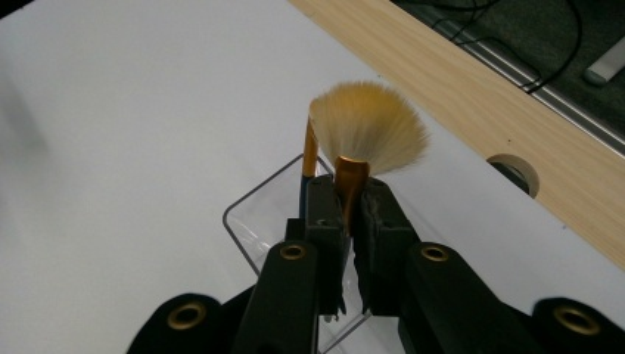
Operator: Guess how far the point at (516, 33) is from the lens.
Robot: ~123.2 cm.
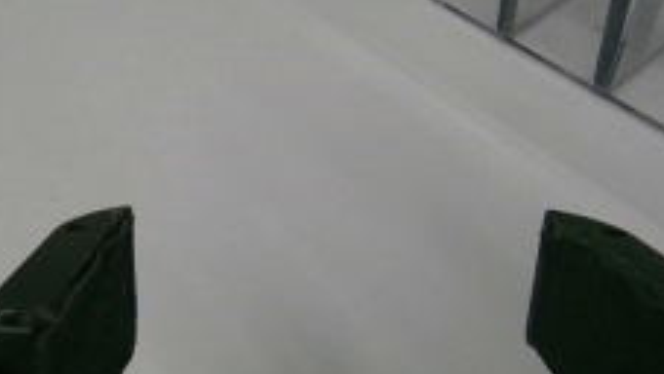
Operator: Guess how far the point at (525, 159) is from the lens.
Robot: ~21.1 cm.
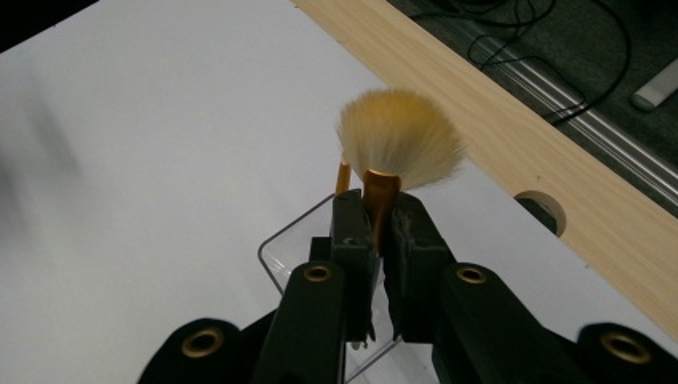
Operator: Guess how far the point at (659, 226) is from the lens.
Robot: ~30.1 cm.
